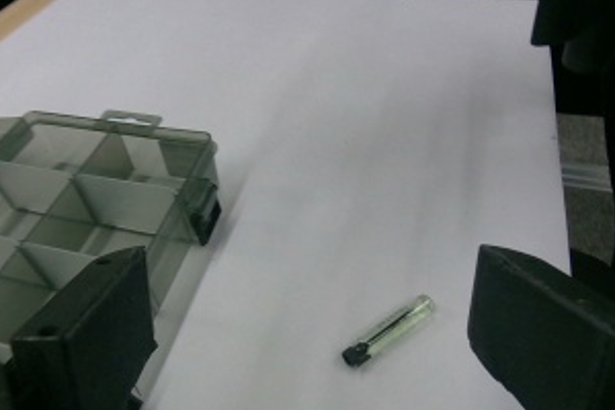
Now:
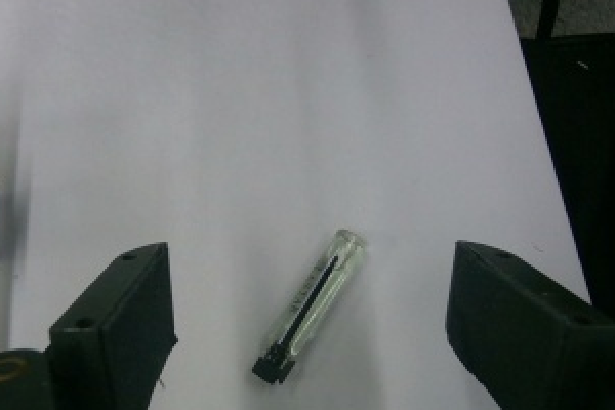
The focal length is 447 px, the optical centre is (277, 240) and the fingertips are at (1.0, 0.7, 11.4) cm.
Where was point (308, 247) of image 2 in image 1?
[397, 298]
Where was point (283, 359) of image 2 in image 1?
[365, 352]
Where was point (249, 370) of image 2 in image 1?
[340, 353]
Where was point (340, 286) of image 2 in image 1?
[412, 325]
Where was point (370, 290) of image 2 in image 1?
[430, 338]
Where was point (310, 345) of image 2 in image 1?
[380, 355]
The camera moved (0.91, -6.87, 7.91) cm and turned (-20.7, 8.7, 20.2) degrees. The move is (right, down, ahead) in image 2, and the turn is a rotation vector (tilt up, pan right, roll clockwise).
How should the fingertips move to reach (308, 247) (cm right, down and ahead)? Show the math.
In image 1: (397, 298)
Lens distortion: small
Without the rotation = (397, 298) rotated by (20.7, -8.7, -20.2) degrees = (314, 104)
Shift in y = 104 - 247 = -143 px
Pixels from centre = 104 - 240 = -136 px
Depth = (focal length * move down - pixels from centre * move ahead) / shift = (447 * (-6.87) - (-136) * 7.91) / (-143) = (-3070.89 - (-1075.76)) / (-143) = -1995.13 / (-143) = 14.0 cm
Right of the camera = (x - centre x) * depth / focal length = (308 - 277) * 14.0 / 447 = 1.0 cm
Down from the camera = (y - centre y) * depth / focal length = (247 - 240) * 14.0 / 447 = 0.2 cm
Offset = (right, down, depth) - fingertips = (1.0, 0.2, 14.0) - (1.0, 0.7, 11.4) = (0.0, -0.5, 2.6) cm
Between the fingers? no
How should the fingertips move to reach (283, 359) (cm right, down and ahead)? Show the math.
In image 1: (365, 352)
Lens distortion: small
Without the rotation = (365, 352) rotated by (20.7, -8.7, -20.2) degrees = (300, 166)
Shift in y = 166 - 359 = -193 px
Pixels from centre = 166 - 240 = -74 px
Depth = (focal length * move down - pixels from centre * move ahead) / shift = (447 * (-6.87) - (-74) * 7.91) / (-193) = (-3070.89 - (-585.34)) / (-193) = -2485.55 / (-193) = 12.9 cm
Right of the camera = (x - centre x) * depth / focal length = (283 - 277) * 12.9 / 447 = 0.2 cm
Down from the camera = (y - centre y) * depth / focal length = (359 - 240) * 12.9 / 447 = 3.4 cm
Offset = (right, down, depth) - fingertips = (0.2, 3.4, 12.9) - (1.0, 0.7, 11.4) = (-0.8, 2.7, 1.5) cm
Between the fingers? no
